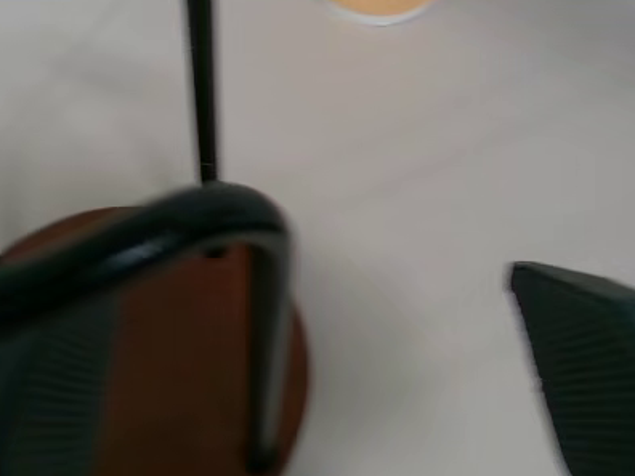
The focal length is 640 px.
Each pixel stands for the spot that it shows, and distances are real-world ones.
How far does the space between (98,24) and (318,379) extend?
0.178 metres

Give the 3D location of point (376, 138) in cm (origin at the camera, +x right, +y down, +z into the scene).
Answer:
(2.1, -3.7, 24.0)

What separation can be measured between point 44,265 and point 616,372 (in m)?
0.065

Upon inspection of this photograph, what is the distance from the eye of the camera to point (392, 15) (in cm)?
27.4

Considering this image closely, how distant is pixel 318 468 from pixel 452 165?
0.392ft

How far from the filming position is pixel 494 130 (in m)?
0.247

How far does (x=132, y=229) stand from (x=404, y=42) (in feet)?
0.766

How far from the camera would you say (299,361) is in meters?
0.185

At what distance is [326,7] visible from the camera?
27.7 centimetres

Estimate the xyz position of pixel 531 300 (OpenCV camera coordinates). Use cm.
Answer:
(3.2, 0.9, 9.9)

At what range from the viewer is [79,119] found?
9.14 inches

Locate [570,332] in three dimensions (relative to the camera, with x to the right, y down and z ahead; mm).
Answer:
(33, 13, 88)

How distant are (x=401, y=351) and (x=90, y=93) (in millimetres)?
153

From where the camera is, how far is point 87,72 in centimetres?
24.5

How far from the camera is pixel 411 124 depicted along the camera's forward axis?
24.5cm

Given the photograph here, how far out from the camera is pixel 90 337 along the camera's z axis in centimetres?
8.3

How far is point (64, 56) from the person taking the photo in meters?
0.249

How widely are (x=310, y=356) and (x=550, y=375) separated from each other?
0.102 m
